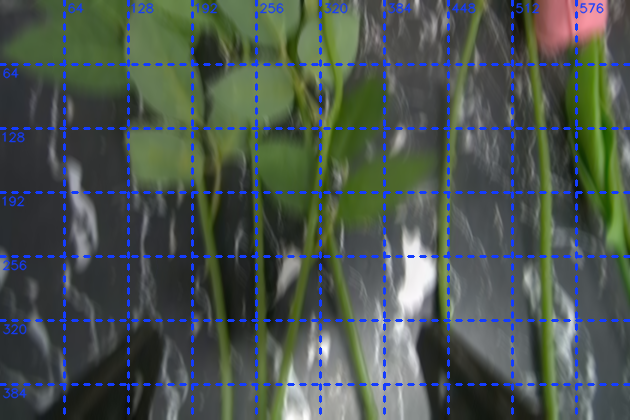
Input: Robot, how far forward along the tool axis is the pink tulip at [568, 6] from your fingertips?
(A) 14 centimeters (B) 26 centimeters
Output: A
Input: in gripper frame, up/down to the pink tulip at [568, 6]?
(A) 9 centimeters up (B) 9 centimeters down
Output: A
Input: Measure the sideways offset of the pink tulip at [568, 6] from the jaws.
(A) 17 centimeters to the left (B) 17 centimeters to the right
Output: B
